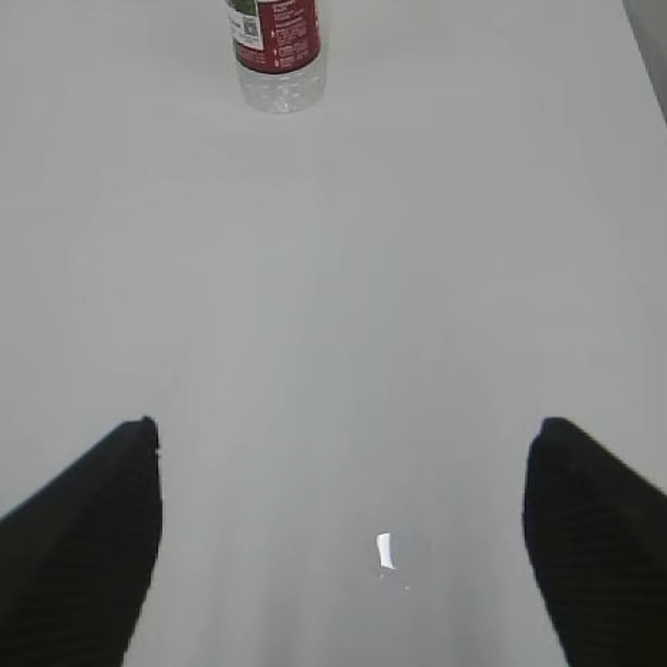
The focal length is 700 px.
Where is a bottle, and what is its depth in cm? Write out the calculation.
Location: (273, 16)
Edge pixels: (235, 47), (319, 38)
Span in pixels = √((319 − 235)² + (47 − 38)²) = 84 px
True span ≈ 5.8 cm
Depth = focal length × true span ÷ span in pixels = 700 × 5.8 ÷ 84 = 48.3 cm
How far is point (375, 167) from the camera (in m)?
0.483
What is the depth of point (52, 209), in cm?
46.7
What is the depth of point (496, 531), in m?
0.331
